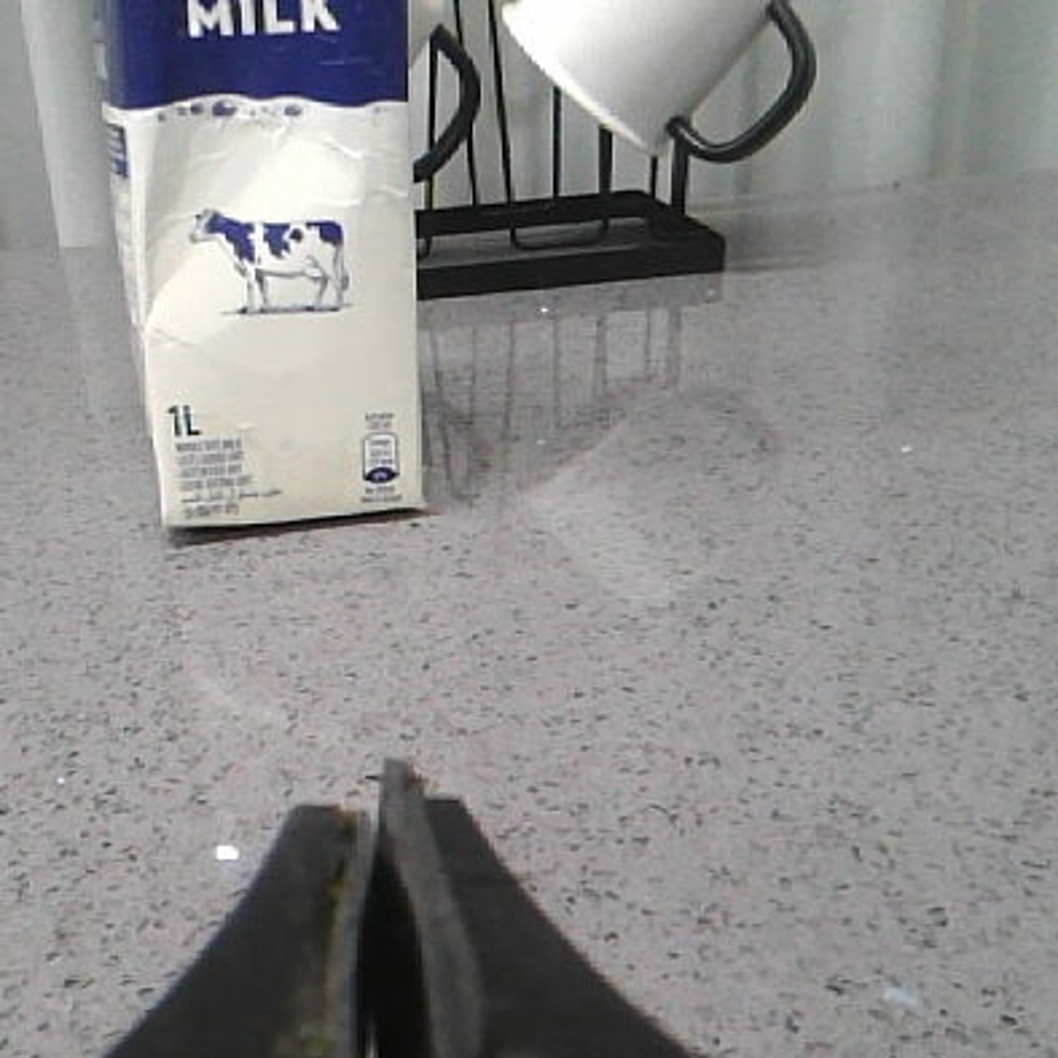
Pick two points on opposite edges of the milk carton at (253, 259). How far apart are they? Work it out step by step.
Actual span ≈ 7.2 cm
Opposite edges: (125, 264), (412, 255)
Span in pixels = √((412 - 125)² + (264 - 255)²) = 287 px
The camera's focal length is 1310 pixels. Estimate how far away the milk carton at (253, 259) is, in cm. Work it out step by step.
Distance from the camera = focal length × actual span / span in pixels = 1310 × 7.2 / 287 = 32.9 cm
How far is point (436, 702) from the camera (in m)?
0.281
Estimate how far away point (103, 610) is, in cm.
33.1
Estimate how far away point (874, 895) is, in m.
0.218
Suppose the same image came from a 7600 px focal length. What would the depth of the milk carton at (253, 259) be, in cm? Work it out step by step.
Distance from the camera = focal length × actual span / span in pixels = 7600 × 7.2 / 287 = 190.7 cm
